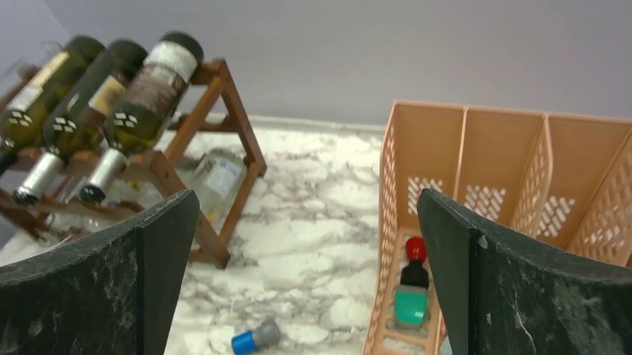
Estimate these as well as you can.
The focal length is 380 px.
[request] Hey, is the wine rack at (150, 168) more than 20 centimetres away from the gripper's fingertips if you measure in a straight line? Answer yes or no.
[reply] yes
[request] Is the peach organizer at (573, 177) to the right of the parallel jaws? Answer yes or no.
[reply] yes
